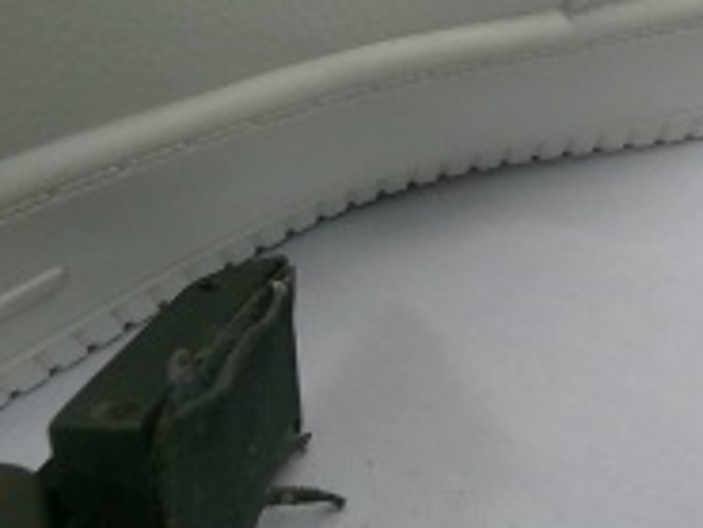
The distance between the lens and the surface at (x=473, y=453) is 10.1 cm.
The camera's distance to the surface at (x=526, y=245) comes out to 12.0 cm.
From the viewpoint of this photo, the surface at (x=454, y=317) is 11.4 cm away.
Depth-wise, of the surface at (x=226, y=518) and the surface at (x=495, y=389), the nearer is the surface at (x=226, y=518).
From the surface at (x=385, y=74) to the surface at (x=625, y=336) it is 4.7 cm.
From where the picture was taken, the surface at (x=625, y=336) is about 10.7 cm away.
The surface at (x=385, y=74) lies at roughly 10.3 cm from the camera.
